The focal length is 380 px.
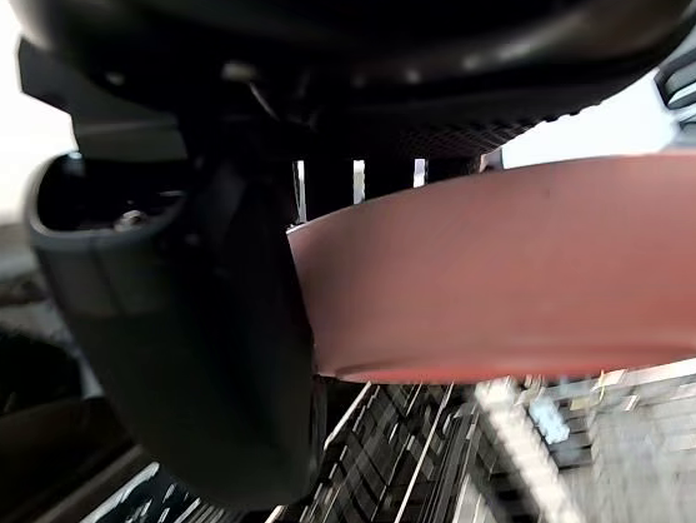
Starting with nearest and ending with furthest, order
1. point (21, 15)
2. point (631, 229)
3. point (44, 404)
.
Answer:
point (21, 15), point (631, 229), point (44, 404)

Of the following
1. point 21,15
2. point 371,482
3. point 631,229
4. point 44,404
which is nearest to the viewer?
point 21,15

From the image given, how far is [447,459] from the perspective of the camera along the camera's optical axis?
16.18 inches

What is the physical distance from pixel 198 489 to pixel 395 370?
0.042 meters

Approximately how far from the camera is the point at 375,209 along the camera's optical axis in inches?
2.89

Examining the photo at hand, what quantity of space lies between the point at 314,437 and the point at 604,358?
0.058 meters

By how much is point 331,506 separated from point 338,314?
11.41 inches

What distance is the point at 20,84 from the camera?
0.050 metres

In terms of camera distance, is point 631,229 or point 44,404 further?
point 44,404

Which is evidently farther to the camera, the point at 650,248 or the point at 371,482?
the point at 371,482

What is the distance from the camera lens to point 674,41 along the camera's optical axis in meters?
0.050

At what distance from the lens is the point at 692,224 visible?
0.211ft

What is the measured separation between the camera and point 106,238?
43 mm

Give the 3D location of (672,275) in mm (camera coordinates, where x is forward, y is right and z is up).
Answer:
(65, 58, -3)

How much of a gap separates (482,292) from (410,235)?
1.7 centimetres

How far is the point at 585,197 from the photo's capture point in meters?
0.065

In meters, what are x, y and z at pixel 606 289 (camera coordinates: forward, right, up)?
(0.066, 0.046, -0.005)

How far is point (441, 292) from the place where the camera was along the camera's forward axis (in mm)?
70

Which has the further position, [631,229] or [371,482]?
[371,482]

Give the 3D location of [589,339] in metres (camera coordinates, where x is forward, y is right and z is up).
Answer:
(0.066, 0.043, -0.014)

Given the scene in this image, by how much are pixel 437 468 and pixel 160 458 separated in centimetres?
40.1

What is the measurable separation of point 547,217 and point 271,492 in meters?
0.071

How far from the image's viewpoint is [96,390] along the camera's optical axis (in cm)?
13.5
